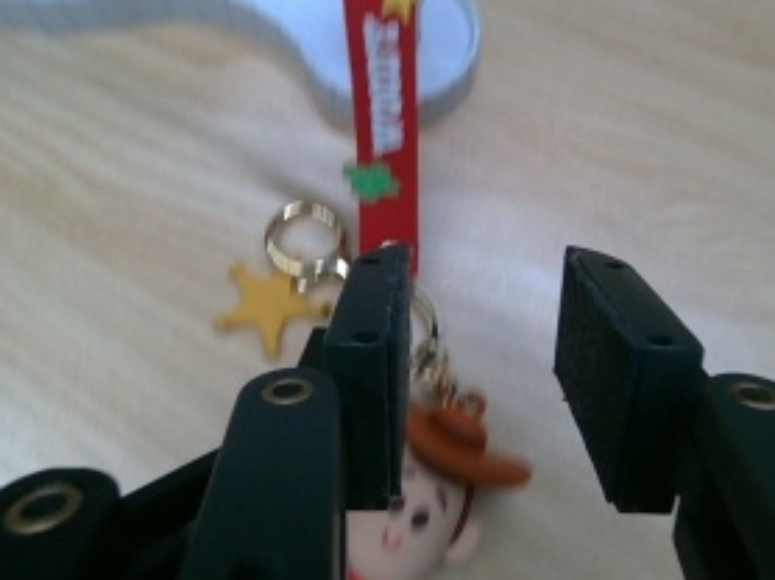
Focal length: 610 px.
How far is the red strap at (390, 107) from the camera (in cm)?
14.0
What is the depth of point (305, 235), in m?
0.181
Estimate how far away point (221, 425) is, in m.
0.161
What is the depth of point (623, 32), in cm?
21.7
